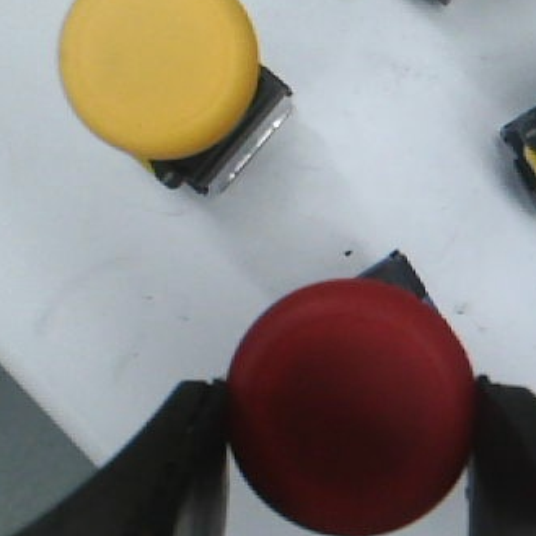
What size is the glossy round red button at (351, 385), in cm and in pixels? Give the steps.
True size ≈ 3.8 cm
Edge pixels: (348, 281), (356, 535)
Apparent size = sqrt((356 - 348)^2 + (535 - 281)^2) = 254 px
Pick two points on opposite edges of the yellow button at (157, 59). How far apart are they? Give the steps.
True size ≈ 3.8 cm
Edge pixels: (61, 59), (258, 59)
Apparent size = 258 - 61 = 197 px
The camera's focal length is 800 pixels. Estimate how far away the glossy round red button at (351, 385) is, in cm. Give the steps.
Distance = focal length * true size / apparent size = 800 * 3.8 / 254 = 12.0 cm
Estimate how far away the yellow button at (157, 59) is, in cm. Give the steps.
Distance = focal length * true size / apparent size = 800 * 3.8 / 197 = 15.4 cm
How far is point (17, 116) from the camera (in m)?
0.23
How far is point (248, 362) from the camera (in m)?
0.12
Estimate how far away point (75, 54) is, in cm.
15.4
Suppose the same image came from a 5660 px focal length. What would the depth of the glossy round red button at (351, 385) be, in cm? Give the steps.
Distance = focal length * true size / apparent size = 5660 * 3.8 / 254 = 84.7 cm
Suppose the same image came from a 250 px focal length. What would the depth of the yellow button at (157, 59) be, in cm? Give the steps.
Distance = focal length * true size / apparent size = 250 * 3.8 / 197 = 4.8 cm
